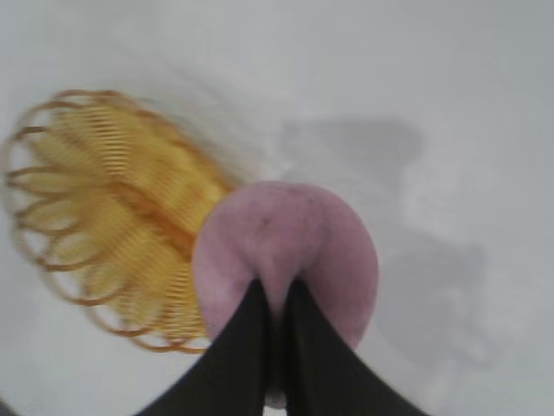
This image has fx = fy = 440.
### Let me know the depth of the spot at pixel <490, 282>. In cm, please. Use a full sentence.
From the lens, the spot at pixel <490, 282> is about 26.2 centimetres away.

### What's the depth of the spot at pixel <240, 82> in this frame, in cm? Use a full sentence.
The z-distance from the camera to the spot at pixel <240, 82> is 27.1 centimetres.

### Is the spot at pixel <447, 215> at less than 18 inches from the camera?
Yes.

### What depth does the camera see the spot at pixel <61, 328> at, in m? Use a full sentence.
The spot at pixel <61, 328> appears at a camera distance of 0.309 metres.

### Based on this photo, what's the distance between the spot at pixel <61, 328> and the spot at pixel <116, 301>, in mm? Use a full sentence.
The spot at pixel <61, 328> and the spot at pixel <116, 301> sit about 53 millimetres from each other.

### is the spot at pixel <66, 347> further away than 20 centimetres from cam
Yes.

